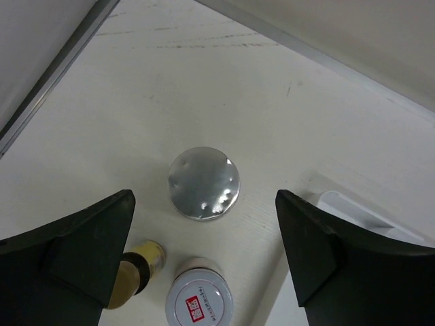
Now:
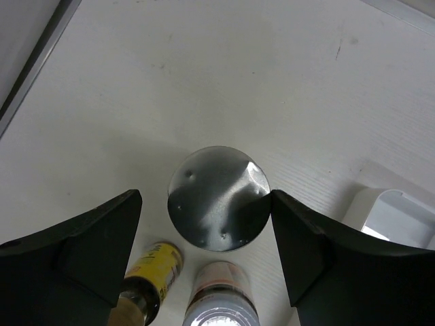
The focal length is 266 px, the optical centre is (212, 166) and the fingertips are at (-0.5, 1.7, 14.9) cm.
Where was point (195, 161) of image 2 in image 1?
[187, 154]
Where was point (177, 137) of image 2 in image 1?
[162, 152]
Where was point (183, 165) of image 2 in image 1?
[178, 158]
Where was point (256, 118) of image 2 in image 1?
[227, 138]
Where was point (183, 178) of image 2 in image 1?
[180, 165]
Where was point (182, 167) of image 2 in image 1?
[178, 159]
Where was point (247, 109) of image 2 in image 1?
[220, 130]
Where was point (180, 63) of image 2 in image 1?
[166, 94]
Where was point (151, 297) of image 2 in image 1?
[144, 270]
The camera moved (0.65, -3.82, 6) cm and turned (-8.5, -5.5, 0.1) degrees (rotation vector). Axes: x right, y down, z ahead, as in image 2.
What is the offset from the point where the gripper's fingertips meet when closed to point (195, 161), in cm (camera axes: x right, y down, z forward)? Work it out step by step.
In image 1: (187, 154)
Lens distortion: small
Corrected for the turn = (187, 154) rotated by (8.5, 5.5, -0.1) degrees = (212, 114)
Parallax in y = 114 - 161 = -47 px
Pixels from centre = 114 - 166 = -52 px
Depth = (focal length · move down - pixels from centre · move ahead) / parallax = (266 · (-3.82) - (-52) · 6) / (-47) = (-1016.12 - (-312)) / (-47) = -704.12 / (-47) = 15.0 cm
Right of the camera = (x - centre x) · depth / focal length = (195 - 212) · 15.0 / 266 = -1.0 cm
Down from the camera = (y - centre y) · depth / focal length = (161 - 166) · 15.0 / 266 = -0.3 cm
Offset = (right, down, depth) - fingertips = (-1.0, -0.3, 15.0) - (-0.5, 1.7, 14.9) = (-0.5, -2.0, 0.1) cm
Is that point where the fingertips would close? no
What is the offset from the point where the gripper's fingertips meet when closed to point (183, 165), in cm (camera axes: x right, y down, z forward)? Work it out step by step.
In image 1: (178, 158)
Lens distortion: small
Corrected for the turn = (178, 158) rotated by (8.5, 5.5, -0.1) degrees = (203, 118)
Parallax in y = 118 - 165 = -47 px
Pixels from centre = 118 - 166 = -48 px
Depth = (focal length · move down - pixels from centre · move ahead) / parallax = (266 · (-3.82) - (-48) · 6) / (-47) = (-1016.12 - (-288)) / (-47) = -728.12 / (-47) = 15.5 cm
Right of the camera = (x - centre x) · depth / focal length = (183 - 212) · 15.5 / 266 = -1.7 cm
Down from the camera = (y - centre y) · depth / focal length = (165 - 166) · 15.5 / 266 = -0.1 cm
Offset = (right, down, depth) - fingertips = (-1.7, -0.1, 15.5) - (-0.5, 1.7, 14.9) = (-1.2, -1.8, 0.6) cm
Is that point where the fingertips would close? no
